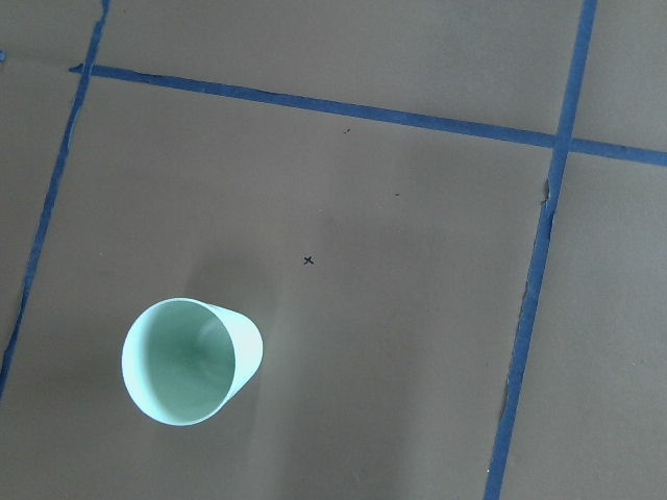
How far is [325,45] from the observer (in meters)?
0.389

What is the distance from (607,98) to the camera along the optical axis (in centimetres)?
34.8

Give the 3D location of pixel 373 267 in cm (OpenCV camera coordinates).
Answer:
(2.9, 1.4, 36.3)

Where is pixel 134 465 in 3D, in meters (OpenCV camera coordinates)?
(-0.156, 0.170, 0.376)

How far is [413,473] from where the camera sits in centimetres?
34.2

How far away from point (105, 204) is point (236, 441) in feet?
0.728

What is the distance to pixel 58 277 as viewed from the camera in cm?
40.6

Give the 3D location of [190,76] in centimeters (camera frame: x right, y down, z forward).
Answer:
(-12.2, -14.5, 40.6)

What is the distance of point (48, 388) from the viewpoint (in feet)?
1.298

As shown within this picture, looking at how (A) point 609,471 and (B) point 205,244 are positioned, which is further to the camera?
(B) point 205,244

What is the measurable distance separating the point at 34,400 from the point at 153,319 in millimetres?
173

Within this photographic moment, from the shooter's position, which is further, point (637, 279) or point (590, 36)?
point (590, 36)

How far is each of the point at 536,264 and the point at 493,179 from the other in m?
0.068

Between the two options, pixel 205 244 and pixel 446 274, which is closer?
pixel 446 274

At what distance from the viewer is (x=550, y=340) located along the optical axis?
0.337 metres

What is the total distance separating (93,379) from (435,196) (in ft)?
1.014

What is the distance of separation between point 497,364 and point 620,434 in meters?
0.091

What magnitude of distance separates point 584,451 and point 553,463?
0.022 m

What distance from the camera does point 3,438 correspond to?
15.64 inches

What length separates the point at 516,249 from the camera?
1.141 ft

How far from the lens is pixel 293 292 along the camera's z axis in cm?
37.1
